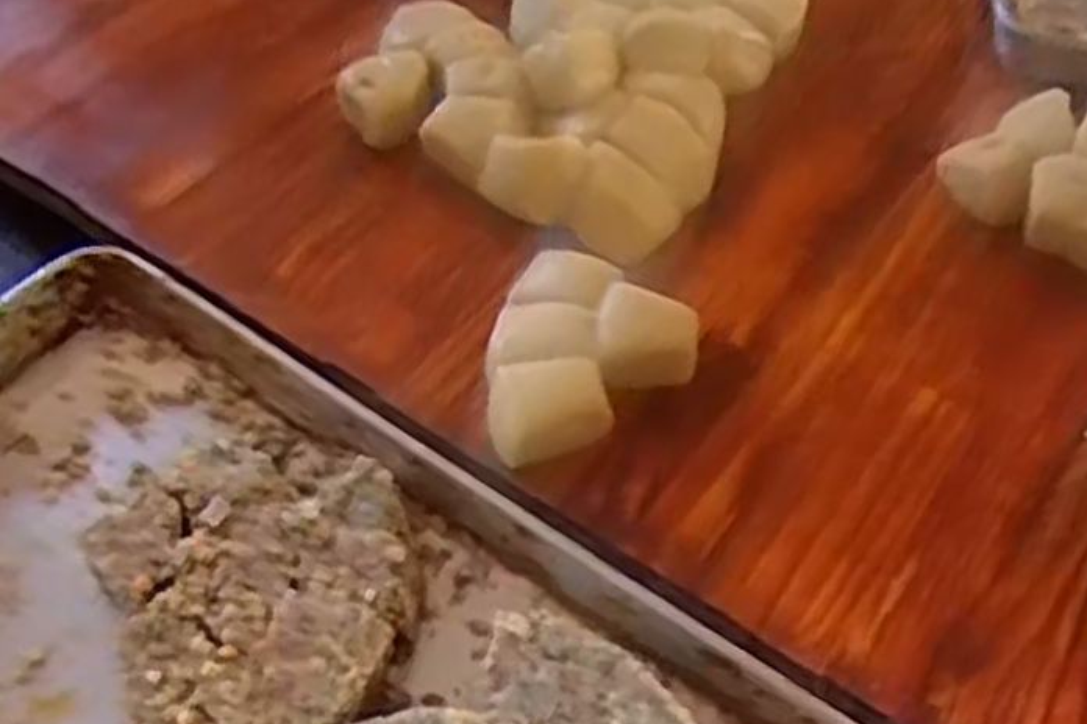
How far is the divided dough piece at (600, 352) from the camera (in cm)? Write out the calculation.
Edge pixels: (549, 249), (549, 460)
True size ≈ 12.1 cm
Apparent size = 460 − 249 = 211 px
Focal length ≈ 1230 px
Depth = focal length × true size / apparent size = 1230 × 12.1 / 211 = 70.5 cm
